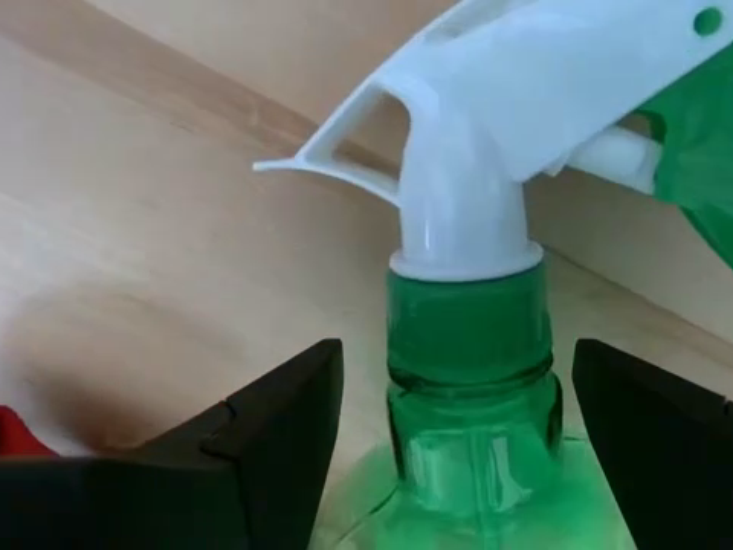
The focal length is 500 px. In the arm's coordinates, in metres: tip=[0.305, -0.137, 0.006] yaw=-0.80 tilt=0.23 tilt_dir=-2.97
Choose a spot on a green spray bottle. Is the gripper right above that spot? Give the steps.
Green spray bottle: at (463, 367)
Spot straight below the gripper: (463, 365)
Error right in the image ≈ 0.001 m
Error up in the image ≈ 0.016 m
Image right, in the arm's axes = (cos(yaw), sin(yaw)) = (cos(-0.80), sin(-0.80)) = (0.697, -0.717)
Image up, in the arm's axes = (-sin(yaw), cos(yaw)) = (0.717, 0.697)
Move = error right × image right + error up × image up = 0.001 × (0.697, -0.717) + 0.016 × (0.717, 0.697) = (0.012, 0.010) m
Target = tip + move = (0.305, -0.137) + (0.012, 0.010) = (0.317, -0.127) m
Distance to move = √(0.012² + 0.010²) = 0.016 m
Lined up (within 0.02 m)? 0.016 < 0.02, so yes
